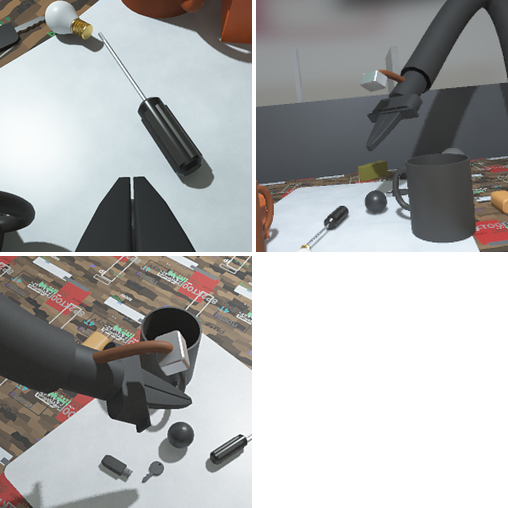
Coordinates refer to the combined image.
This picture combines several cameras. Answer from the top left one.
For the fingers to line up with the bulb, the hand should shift 5 cm left.
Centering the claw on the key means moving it 11 cm left and 1 cm up.
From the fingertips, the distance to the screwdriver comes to 12 cm.
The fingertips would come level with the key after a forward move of 21 cm.
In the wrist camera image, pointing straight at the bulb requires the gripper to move up.
